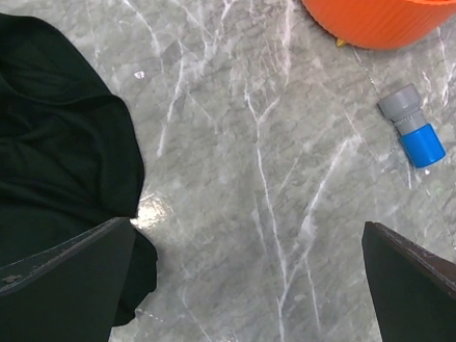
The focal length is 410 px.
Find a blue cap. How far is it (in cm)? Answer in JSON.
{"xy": [422, 145], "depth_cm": 33.4}
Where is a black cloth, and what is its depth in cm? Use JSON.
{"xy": [36, 157], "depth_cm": 27.3}
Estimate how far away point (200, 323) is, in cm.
30.3
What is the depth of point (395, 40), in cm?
32.5
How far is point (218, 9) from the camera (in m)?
0.34
